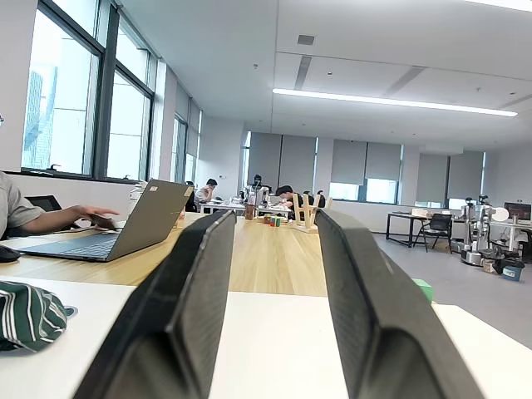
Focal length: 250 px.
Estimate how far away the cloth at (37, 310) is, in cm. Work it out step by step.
True span ≈ 6.7 cm
Endpoints: (37, 288), (37, 351)
Span in pixels = 351 − 288 = 63 px
Depth = focal length × true span ÷ span in pixels = 250 × 6.7 ÷ 63 = 26.6 cm
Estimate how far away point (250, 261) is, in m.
0.736
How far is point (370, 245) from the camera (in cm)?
6.7
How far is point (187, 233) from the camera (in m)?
0.072
